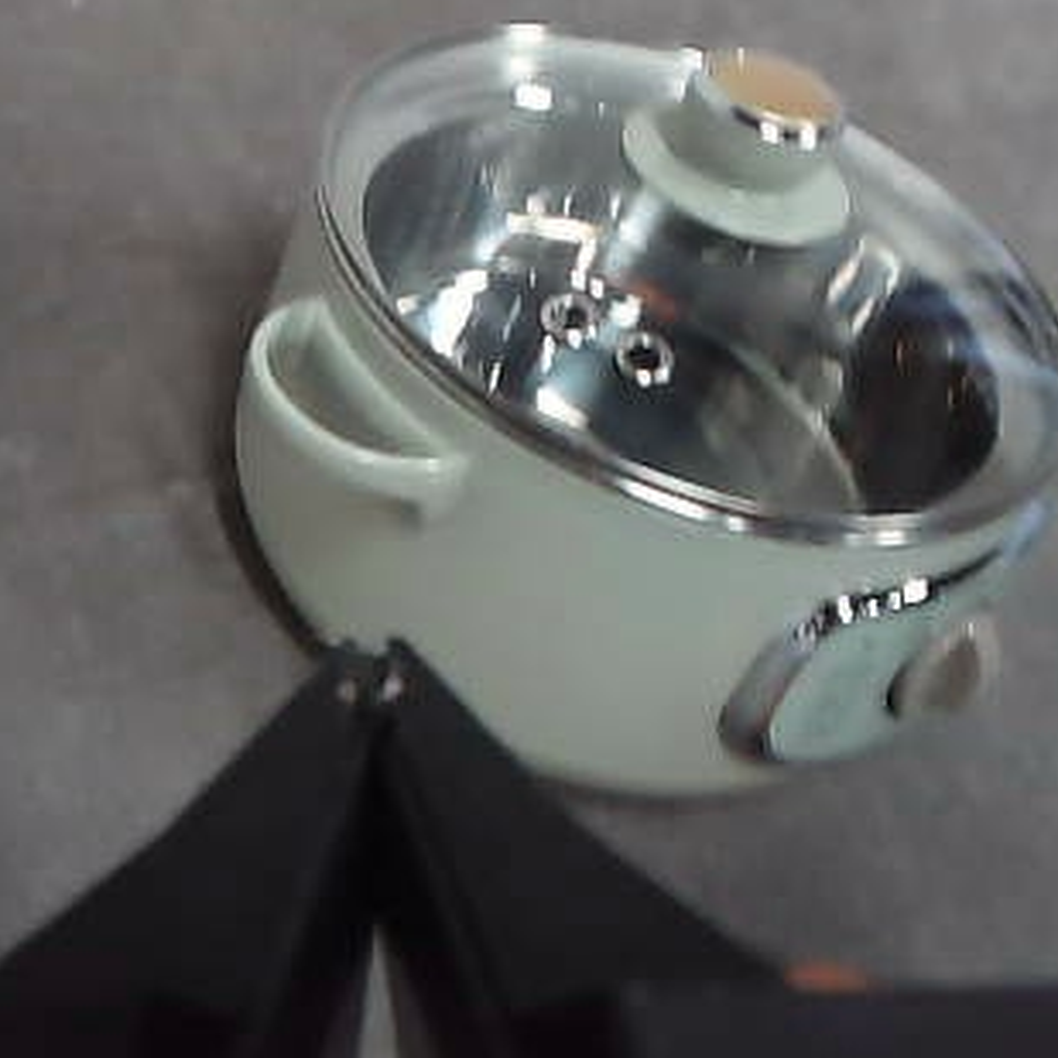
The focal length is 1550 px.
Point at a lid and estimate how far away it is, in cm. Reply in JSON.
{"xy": [576, 282], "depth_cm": 55.9}
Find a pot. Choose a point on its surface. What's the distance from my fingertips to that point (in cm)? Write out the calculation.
Where the fingertips would meet: pixel (370, 692), depth ≈ 13.3 cm
Pot: pixel (744, 556), depth ≈ 38.7 cm
Ahead = object depth − fingertip depth = 38.7 − 13.3 = 25.4 cm
Right of the fingertips ≈ 9.3 cm
Down from the fingertips ≈ 1.7 cm
Straight-line distance = √(ahead² + right² + down²) = √(25.4² + 9.3² + 1.7²) = 27.1 cm
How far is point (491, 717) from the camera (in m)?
0.441
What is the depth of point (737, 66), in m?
0.447
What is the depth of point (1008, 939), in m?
0.477
